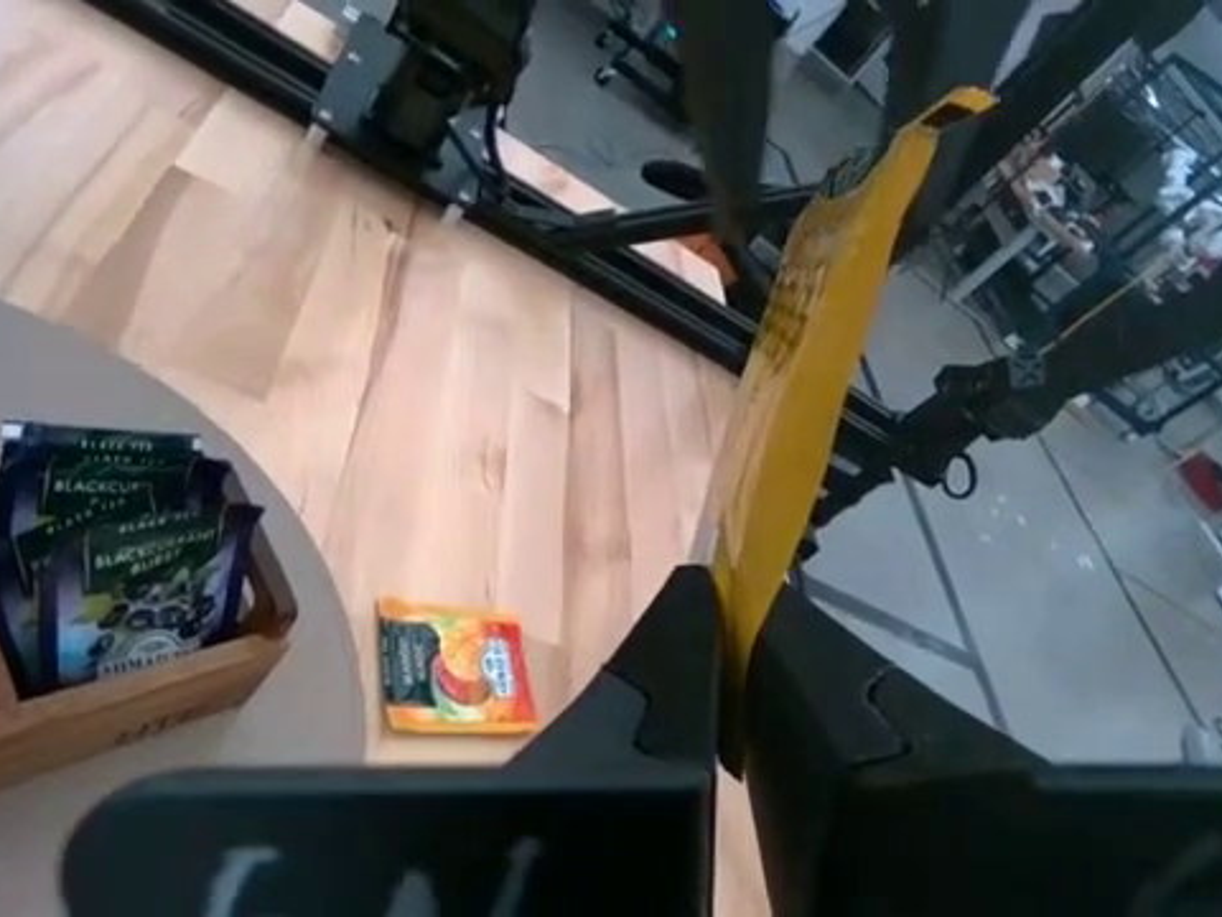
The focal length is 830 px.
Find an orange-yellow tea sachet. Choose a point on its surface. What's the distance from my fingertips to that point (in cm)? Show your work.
Where the fingertips would meet: pixel (727, 610), depth ≈ 11.0 cm
Orange-yellow tea sachet: pixel (449, 648), depth ≈ 39.3 cm
Forward = object depth - fingertip depth = 39.3 - 11.0 = 28.3 cm
Right of the fingertips ≈ -10.6 cm
Down from the fingertips ≈ 6.8 cm
Straight-line distance = √(forward² + right² + down²) = √(28.3² + (-10.6)² + 6.8²) = 31.0 cm
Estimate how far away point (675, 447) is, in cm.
63.6
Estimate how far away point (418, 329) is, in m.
0.528
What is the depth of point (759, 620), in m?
0.087
